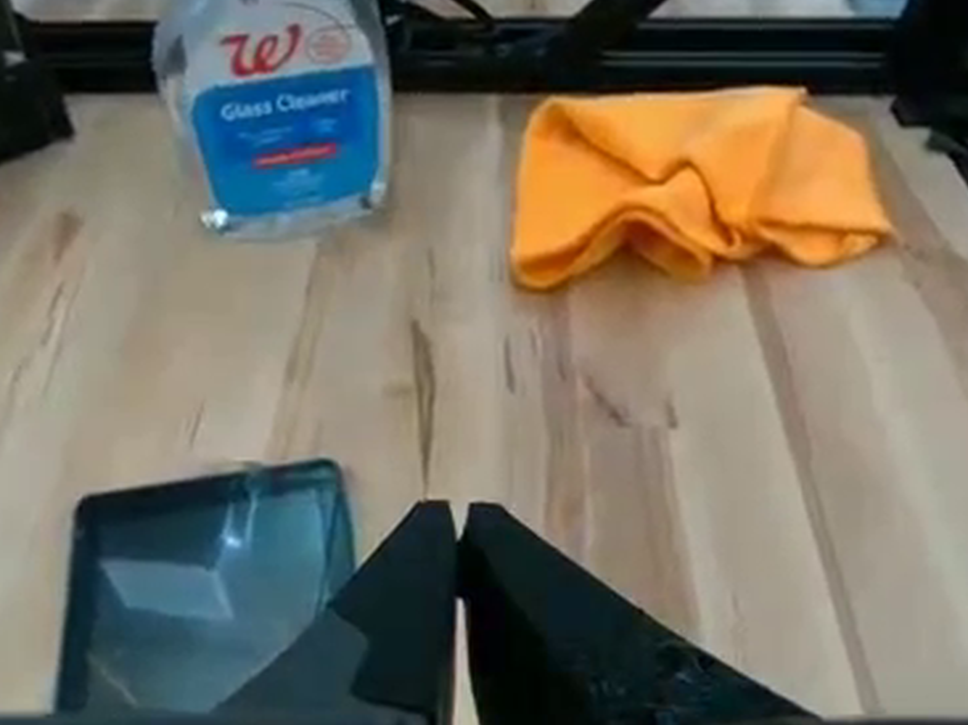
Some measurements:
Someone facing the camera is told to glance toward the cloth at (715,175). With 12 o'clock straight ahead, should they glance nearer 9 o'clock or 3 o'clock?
9 o'clock
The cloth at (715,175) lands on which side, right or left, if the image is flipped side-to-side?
left
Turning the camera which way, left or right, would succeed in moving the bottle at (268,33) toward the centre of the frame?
left
